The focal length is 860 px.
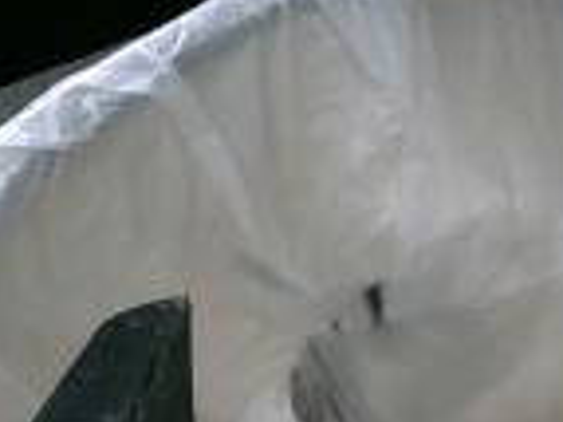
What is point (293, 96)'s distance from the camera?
24.0 cm

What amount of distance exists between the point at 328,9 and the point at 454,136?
0.201 ft

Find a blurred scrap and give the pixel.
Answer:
(356, 404)

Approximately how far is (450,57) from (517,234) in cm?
6.2

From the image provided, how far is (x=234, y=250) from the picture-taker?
0.265 m

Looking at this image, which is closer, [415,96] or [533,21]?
[533,21]

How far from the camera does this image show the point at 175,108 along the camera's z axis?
0.700 ft

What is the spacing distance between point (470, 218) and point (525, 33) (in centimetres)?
6.9

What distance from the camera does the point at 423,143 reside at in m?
0.267

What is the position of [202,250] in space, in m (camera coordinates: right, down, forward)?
(-0.023, 0.012, 0.257)

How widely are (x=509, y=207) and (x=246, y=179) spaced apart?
8.3cm

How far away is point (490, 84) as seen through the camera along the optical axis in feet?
0.798

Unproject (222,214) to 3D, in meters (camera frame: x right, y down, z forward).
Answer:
(-0.017, 0.002, 0.252)

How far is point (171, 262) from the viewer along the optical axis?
0.250m

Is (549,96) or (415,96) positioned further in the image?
(415,96)

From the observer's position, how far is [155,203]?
230mm

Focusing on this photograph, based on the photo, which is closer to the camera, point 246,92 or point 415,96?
point 246,92

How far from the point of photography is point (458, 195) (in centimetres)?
27.4
